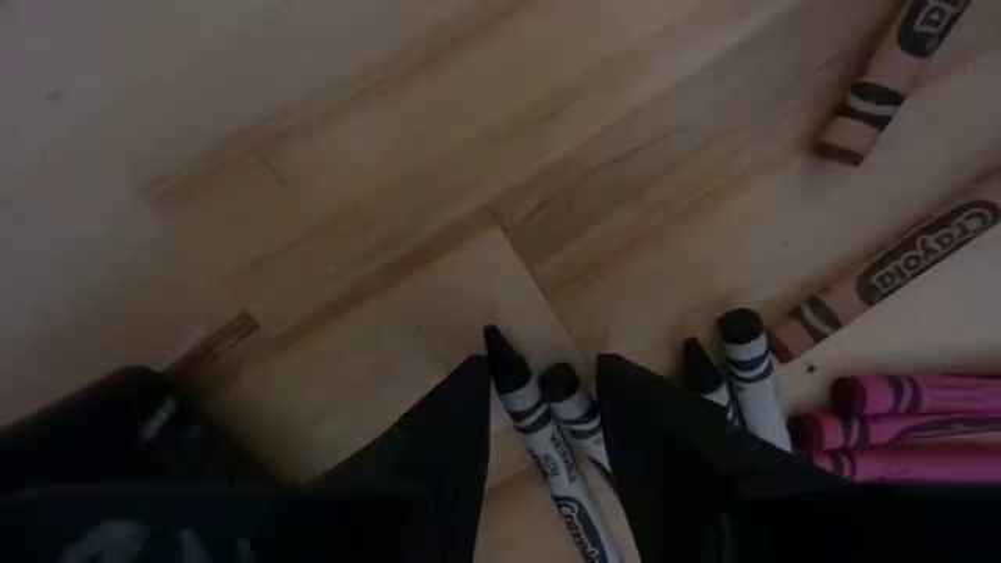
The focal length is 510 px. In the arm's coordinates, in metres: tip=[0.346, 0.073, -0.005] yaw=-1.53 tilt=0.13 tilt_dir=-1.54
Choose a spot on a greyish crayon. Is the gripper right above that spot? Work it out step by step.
Greyish crayon: at (526, 407)
Spot straight below the gripper: (551, 375)
Offset right in the picture ~ -0.007 m
Offset up in the picture ~ -0.003 m
Picture right, in the arm's axes = (cos(yaw), sin(yaw)) = (cos(-1.53), sin(-1.53)) = (0.041, -0.999)
Picture up, in the arm's axes = (-sin(yaw), cos(yaw)) = (0.999, 0.041)
Move = offset right * picture right + offset up * picture up = -0.007 * (0.041, -0.999) + (-0.003) * (0.999, 0.041) = (-0.003, 0.007) m
Target = tip + move = (0.346, 0.073) + (-0.003, 0.007) = (0.343, 0.080) m
Length of the move = sqrt((-0.003)**2 + 0.007**2) = 0.008 m
Lined up (within 0.02 m)? 0.008 < 0.02, so yes
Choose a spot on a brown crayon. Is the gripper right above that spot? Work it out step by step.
Brown crayon: at (839, 135)
Spot straight below the gripper: (551, 375)
Offset right in the picture ~ 0.048 m
Offset up in the picture ~ 0.050 m
Picture right, in the arm's axes = (cos(yaw), sin(yaw)) = (cos(-1.53), sin(-1.53)) = (0.041, -0.999)
Picture up, in the arm's axes = (-sin(yaw), cos(yaw)) = (0.999, 0.041)
Move = offset right * picture right + offset up * picture up = 0.048 * (0.041, -0.999) + 0.050 * (0.999, 0.041) = (0.052, -0.046) m
Target = tip + move = (0.346, 0.073) + (0.052, -0.046) = (0.398, 0.027) m
Length of the move = sqrt(0.052**2 + (-0.046)**2) = 0.069 m
Lined up (within 0.02 m)? 0.069 >= 0.02, so no
